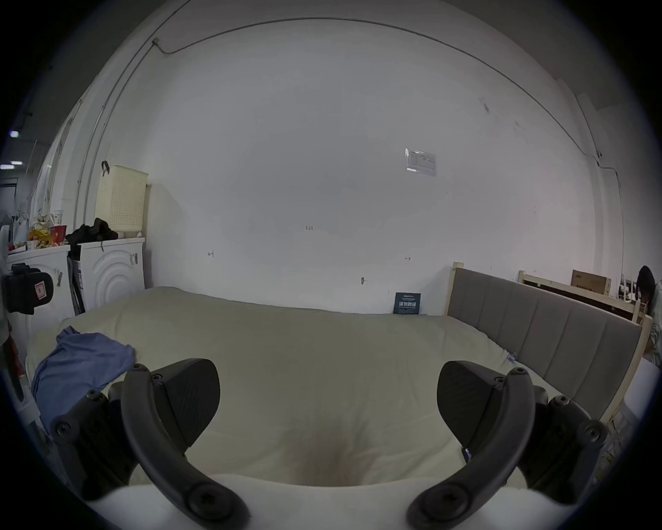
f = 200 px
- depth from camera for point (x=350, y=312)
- It's about 1.172 meters away.
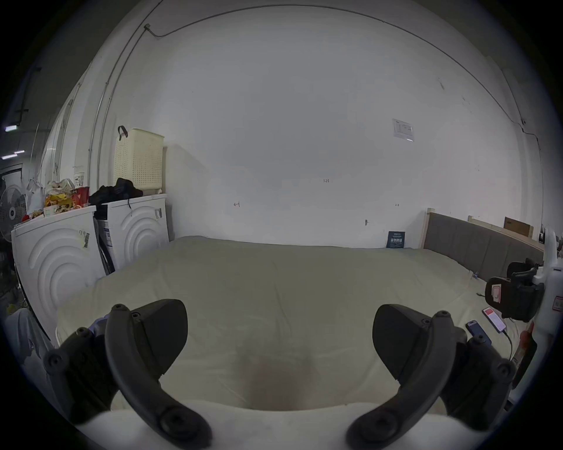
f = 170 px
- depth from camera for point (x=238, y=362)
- It's about 0.292 meters away.
